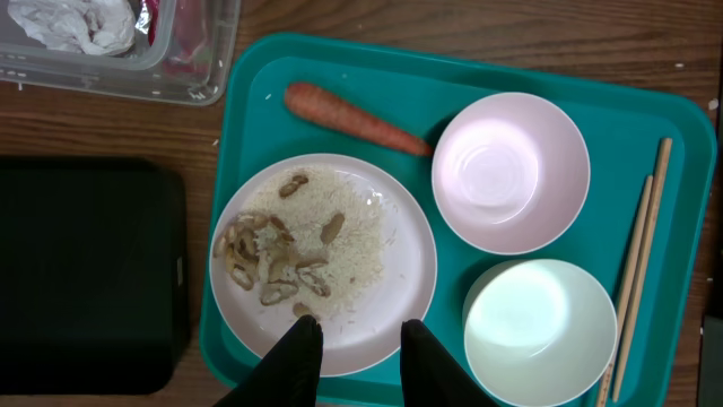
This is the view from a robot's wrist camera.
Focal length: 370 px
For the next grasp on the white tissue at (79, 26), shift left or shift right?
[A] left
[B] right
A
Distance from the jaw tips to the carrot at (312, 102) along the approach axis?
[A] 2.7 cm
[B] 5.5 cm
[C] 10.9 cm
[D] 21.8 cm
D
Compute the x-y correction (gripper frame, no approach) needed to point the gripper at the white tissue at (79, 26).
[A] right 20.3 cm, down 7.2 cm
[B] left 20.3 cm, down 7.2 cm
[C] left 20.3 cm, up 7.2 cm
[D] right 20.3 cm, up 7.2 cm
C
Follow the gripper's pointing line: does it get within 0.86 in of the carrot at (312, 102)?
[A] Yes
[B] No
B
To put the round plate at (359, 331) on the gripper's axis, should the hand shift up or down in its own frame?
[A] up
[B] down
B
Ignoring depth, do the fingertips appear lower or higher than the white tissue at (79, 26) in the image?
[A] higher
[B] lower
B
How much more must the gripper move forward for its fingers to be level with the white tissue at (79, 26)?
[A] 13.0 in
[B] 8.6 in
B
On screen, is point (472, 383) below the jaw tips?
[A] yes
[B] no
A
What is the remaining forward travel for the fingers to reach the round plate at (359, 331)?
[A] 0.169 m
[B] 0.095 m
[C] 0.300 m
A
